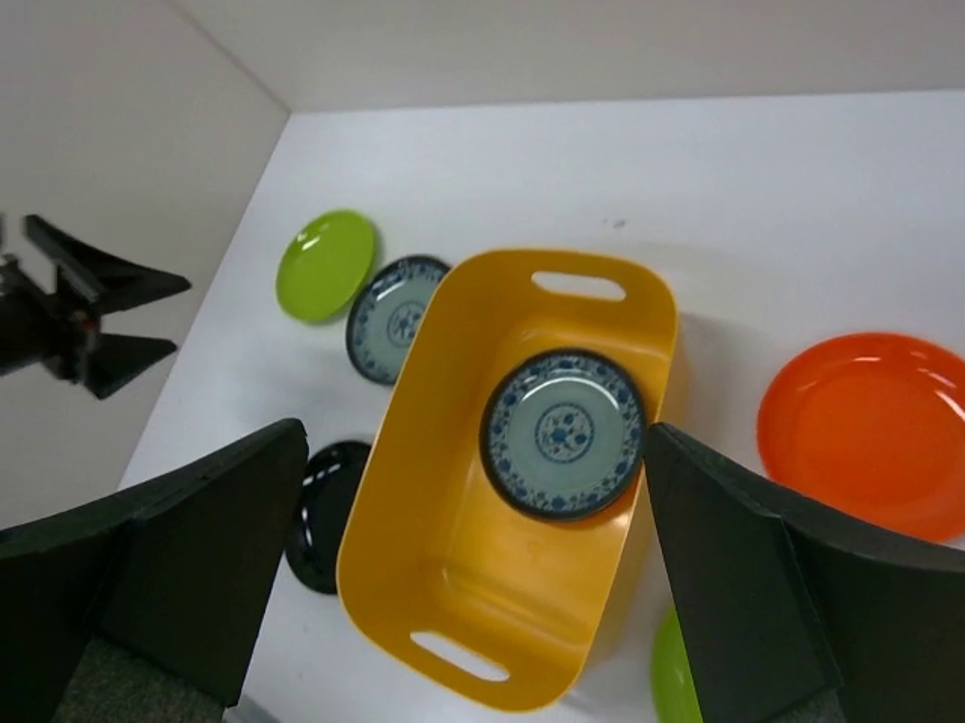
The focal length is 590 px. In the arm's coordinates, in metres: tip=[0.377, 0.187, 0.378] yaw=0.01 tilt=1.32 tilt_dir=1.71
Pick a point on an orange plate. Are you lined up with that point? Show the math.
Orange plate: at (860, 417)
Where the gripper would land if it went straight down: (706, 556)
Offset right in the picture ≈ 0.119 m
Offset up in the picture ≈ 0.089 m
Picture right, in the arm's axes = (cos(yaw), sin(yaw)) = (cos(0.01), sin(0.01)) = (1.000, 0.010)
Picture up, in the arm's axes = (-sin(yaw), cos(yaw)) = (-0.010, 1.000)
Move = offset right × picture right + offset up × picture up = 0.119 × (1.000, 0.010) + 0.089 × (-0.010, 1.000) = (0.118, 0.090) m
Goal = tip + move = (0.377, 0.187) + (0.118, 0.090) = (0.495, 0.277) m
Length of the move = √(0.118² + 0.090²) = 0.148 m
Lined up (within 0.02 m)? 0.148 ≥ 0.02, so no
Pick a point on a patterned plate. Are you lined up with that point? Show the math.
Patterned plate: at (564, 420)
Where the gripper would land if it went straight down: (706, 556)
Offset right in the picture ≈ -0.101 m
Offset up in the picture ≈ 0.115 m
Picture right, in the arm's axes = (cos(yaw), sin(yaw)) = (cos(0.01), sin(0.01)) = (1.000, 0.010)
Picture up, in the arm's axes = (-sin(yaw), cos(yaw)) = (-0.010, 1.000)
Move = offset right × picture right + offset up × picture up = -0.101 × (1.000, 0.010) + 0.115 × (-0.010, 1.000) = (-0.102, 0.114) m
Goal = tip + move = (0.377, 0.187) + (-0.102, 0.114) = (0.275, 0.301) m
Length of the move = √((-0.102)² + 0.114²) = 0.153 m
Lined up (within 0.02 m)? 0.153 ≥ 0.02, so no
